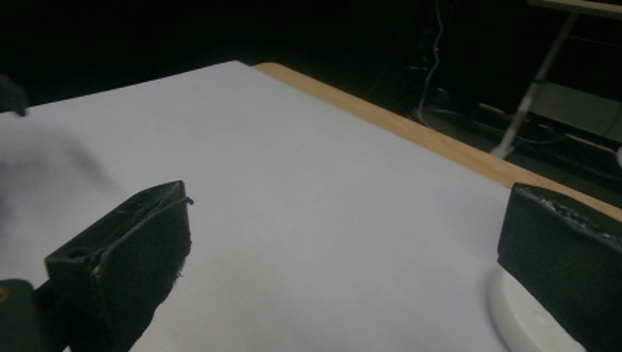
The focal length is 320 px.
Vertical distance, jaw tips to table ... 0.16 metres
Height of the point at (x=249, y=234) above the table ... 0.00 metres
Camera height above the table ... 0.23 metres
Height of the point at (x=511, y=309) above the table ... 0.03 metres
